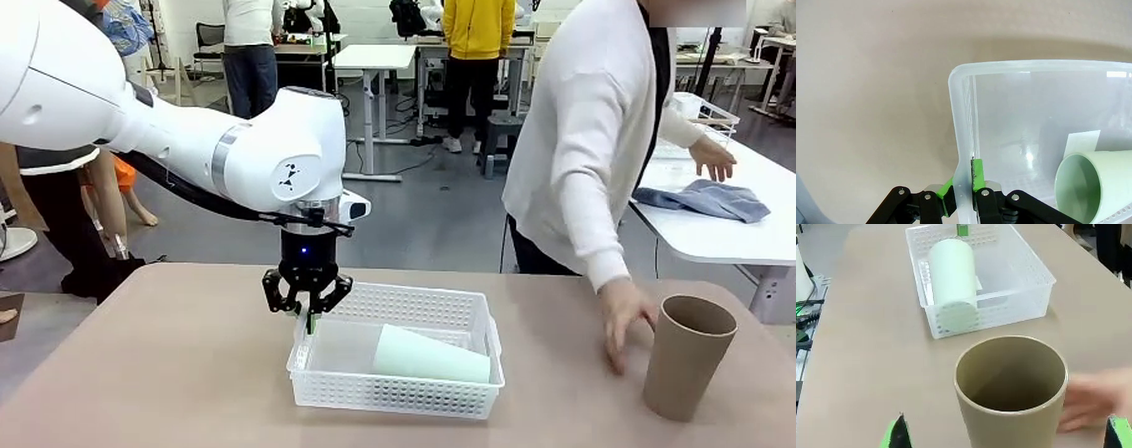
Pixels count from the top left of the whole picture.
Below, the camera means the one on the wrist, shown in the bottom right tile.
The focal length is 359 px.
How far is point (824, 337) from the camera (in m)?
0.56
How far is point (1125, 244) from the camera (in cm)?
243.0
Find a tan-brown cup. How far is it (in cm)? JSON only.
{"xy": [1012, 416], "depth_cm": 23.0}
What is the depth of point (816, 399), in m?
0.45
